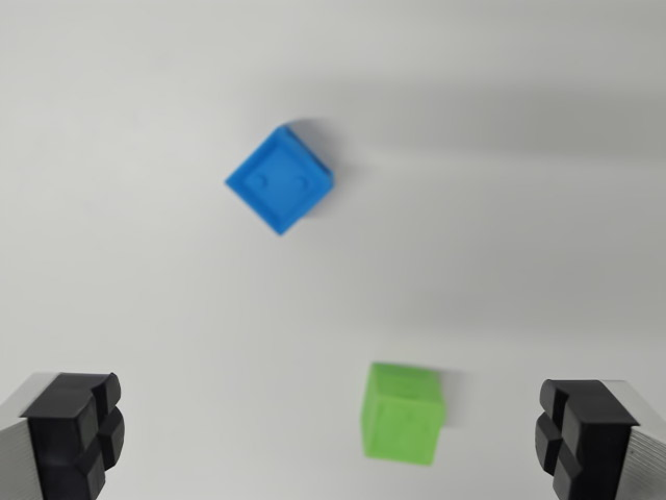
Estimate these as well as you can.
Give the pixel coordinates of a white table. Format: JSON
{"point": [125, 260]}

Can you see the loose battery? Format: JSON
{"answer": false}

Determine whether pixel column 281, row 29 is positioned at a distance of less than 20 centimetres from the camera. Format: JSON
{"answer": false}

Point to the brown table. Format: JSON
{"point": null}

